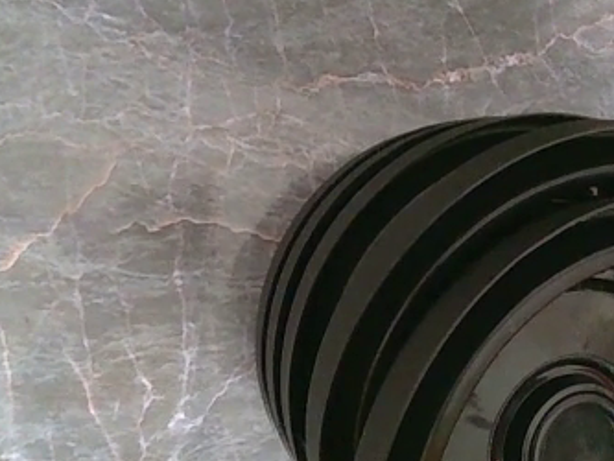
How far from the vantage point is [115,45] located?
6.18 inches

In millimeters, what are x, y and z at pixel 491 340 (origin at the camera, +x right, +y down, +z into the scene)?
(22, 13, 84)

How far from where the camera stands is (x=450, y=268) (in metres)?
0.09

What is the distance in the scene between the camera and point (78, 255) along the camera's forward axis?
15.5 centimetres

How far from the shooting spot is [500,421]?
10.9 centimetres

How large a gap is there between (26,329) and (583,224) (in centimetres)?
11.4

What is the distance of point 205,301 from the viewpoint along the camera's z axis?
16.0cm

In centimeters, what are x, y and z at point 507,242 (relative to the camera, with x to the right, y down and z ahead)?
(2.5, 0.2, 9.0)

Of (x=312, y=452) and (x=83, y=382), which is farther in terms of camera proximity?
(x=83, y=382)

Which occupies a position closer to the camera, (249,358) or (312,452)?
(312,452)

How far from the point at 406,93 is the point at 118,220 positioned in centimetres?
7.1

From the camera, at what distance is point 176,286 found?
15.9 centimetres

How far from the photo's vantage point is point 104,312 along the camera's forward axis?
0.512 feet

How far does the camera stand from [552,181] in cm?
9.6

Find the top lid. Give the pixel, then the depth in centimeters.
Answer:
(563, 384), 11.1 centimeters

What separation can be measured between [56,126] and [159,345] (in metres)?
0.05

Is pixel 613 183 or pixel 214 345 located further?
pixel 214 345
